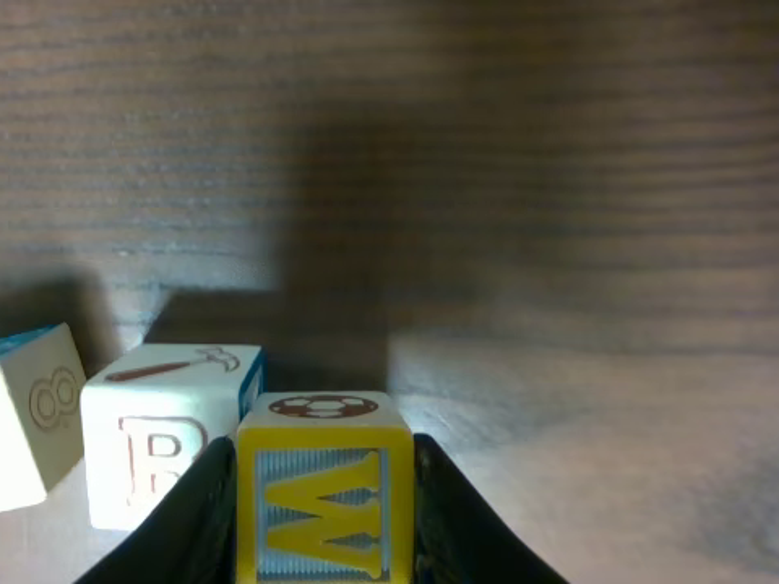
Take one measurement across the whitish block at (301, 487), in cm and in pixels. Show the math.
Real size ≈ 2.7 cm
Endpoints: (237, 487), (413, 487)
Apparent size = 413 - 237 = 176 px
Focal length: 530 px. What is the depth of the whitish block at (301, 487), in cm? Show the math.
Depth = focal length * real size / apparent size = 530 * 2.7 / 176 = 8.1 cm
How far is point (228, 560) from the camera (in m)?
0.08
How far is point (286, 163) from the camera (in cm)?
11.8
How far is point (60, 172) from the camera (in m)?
0.12
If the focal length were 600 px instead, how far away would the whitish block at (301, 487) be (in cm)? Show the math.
Depth = focal length * real size / apparent size = 600 * 2.7 / 176 = 9.2 cm
